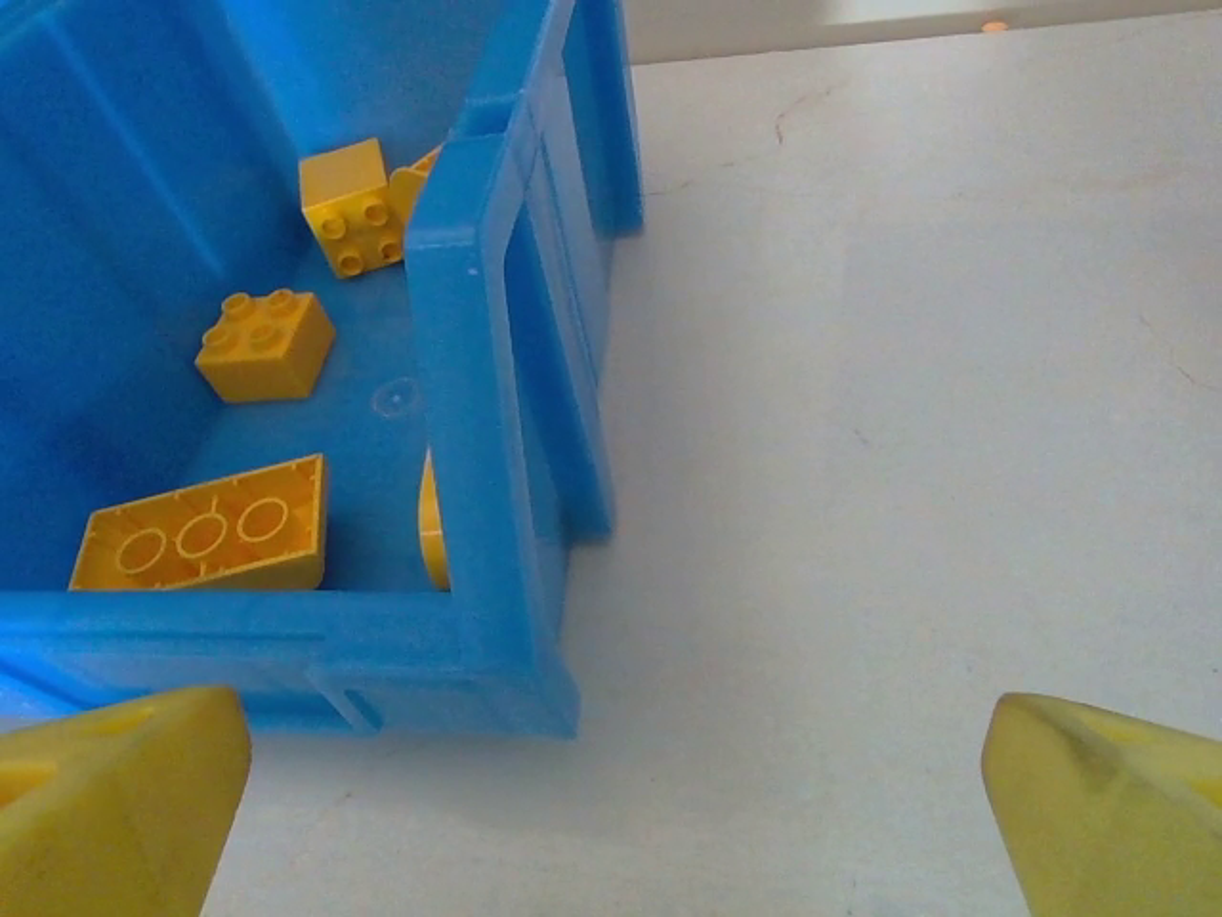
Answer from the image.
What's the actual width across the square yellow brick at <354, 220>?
I'd put it at 3.1 centimeters.
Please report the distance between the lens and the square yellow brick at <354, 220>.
It's roughly 27.2 centimeters from the lens.
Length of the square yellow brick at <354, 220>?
I'd guess 4.7 centimeters.
